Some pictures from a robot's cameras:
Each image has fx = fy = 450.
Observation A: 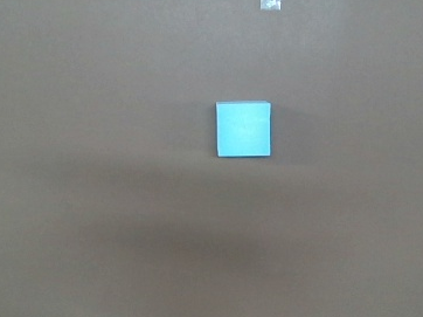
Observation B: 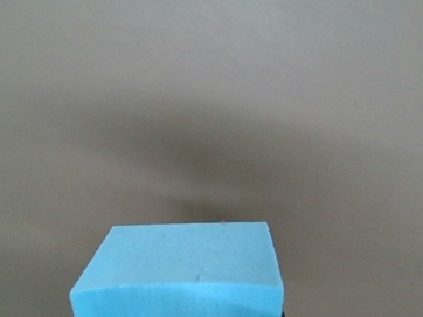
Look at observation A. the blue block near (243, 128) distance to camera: 52.2cm
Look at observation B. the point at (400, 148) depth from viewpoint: 29.2cm
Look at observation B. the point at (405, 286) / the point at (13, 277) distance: 27.7cm
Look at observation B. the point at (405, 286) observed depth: 31.4cm
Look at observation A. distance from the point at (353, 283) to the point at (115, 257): 32.5cm
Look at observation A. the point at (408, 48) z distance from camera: 55.3cm
